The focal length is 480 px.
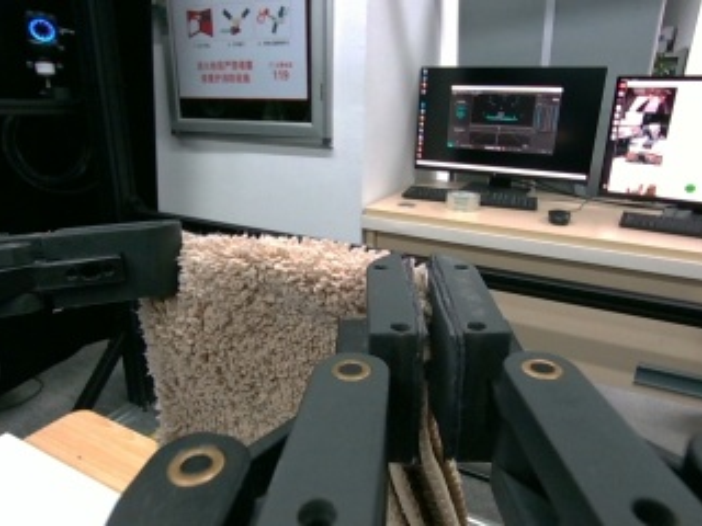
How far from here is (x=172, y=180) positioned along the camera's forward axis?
1753 mm

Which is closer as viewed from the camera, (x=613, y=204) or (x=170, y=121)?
(x=613, y=204)

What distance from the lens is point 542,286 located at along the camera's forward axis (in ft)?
3.096

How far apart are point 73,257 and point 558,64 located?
5.985 ft

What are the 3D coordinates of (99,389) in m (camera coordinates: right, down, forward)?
(-0.792, 0.399, 1.540)

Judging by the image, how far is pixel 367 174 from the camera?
1432 mm

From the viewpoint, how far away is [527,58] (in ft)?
5.492

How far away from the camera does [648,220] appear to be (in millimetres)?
1285

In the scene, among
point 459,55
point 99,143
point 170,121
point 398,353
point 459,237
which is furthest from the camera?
point 459,55

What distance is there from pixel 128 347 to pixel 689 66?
3.347 meters

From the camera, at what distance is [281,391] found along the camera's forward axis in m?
0.164

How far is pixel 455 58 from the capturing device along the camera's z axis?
1848mm

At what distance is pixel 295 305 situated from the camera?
155 mm

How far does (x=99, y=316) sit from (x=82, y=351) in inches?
9.61

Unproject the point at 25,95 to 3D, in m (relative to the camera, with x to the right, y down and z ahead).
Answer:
(-0.910, -0.470, 1.370)

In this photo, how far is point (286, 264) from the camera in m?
0.156

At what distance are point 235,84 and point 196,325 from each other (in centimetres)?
150.6

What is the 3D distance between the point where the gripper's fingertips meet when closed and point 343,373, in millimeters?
44

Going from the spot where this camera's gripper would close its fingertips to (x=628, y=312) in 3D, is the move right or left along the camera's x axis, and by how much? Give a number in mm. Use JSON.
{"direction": "right", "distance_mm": 514}

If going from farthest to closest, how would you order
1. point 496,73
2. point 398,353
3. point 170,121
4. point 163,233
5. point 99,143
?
point 170,121, point 496,73, point 99,143, point 163,233, point 398,353

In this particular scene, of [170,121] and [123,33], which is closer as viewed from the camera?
[123,33]

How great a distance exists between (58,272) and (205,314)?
0.045 meters

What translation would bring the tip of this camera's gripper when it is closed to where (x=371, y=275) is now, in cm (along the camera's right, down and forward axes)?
(-1.0, -0.4, -1.0)

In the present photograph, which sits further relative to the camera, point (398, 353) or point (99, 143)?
point (99, 143)

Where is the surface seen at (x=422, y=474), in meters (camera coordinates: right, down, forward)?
(0.015, 0.043, 0.096)

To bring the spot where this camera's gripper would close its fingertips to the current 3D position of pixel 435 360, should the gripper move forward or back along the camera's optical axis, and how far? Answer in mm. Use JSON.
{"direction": "back", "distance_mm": 21}
